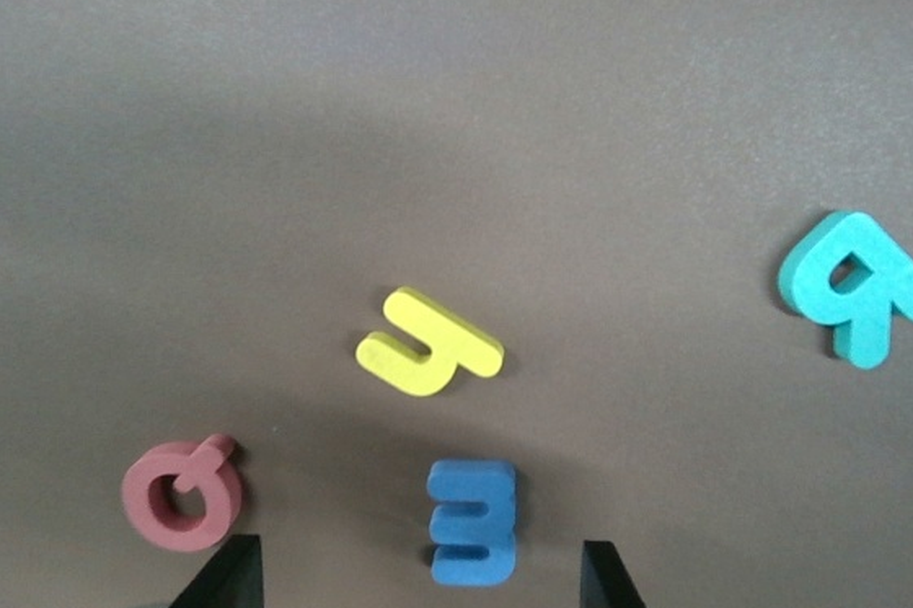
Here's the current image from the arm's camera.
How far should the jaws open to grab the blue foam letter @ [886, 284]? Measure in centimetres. 3
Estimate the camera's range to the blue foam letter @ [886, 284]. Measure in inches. 6
